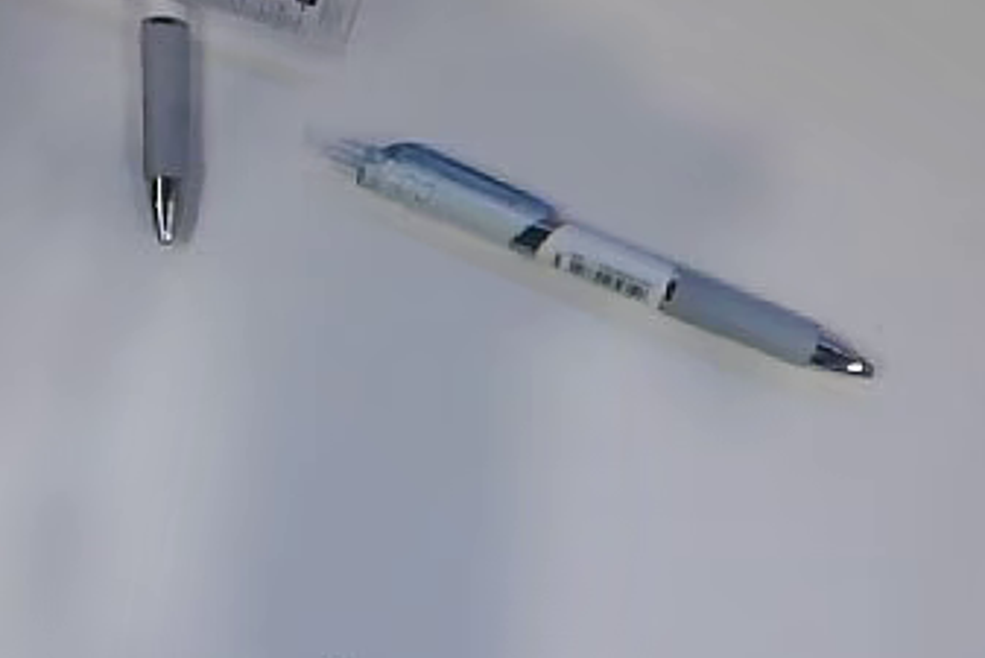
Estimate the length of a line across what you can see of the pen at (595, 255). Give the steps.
Physical span ≈ 14.6 cm
Edge pixels: (338, 141), (867, 376)
Apparent span = sqrt((867 - 338)^2 + (376 - 141)^2) = 579 px
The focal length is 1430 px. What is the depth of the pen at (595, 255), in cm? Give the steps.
Depth = focal length * physical span / apparent span = 1430 * 14.6 / 579 = 36.1 cm
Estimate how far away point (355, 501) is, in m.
0.36
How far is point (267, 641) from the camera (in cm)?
36.4
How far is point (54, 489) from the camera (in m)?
0.37
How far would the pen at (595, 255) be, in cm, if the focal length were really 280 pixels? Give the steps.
Depth = focal length * physical span / apparent span = 280 * 14.6 / 579 = 7.1 cm
